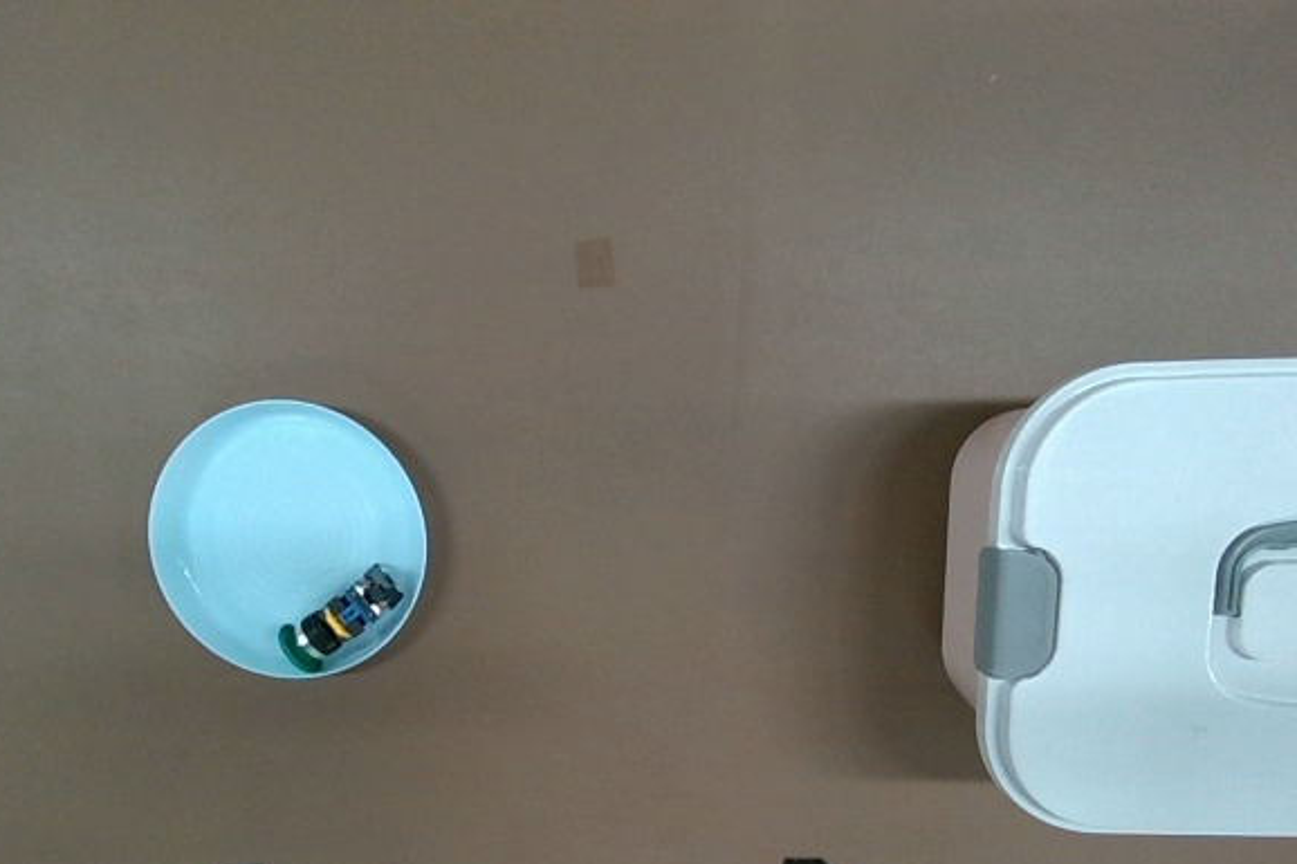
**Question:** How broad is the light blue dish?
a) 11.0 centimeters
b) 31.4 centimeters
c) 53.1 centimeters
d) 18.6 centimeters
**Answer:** d)

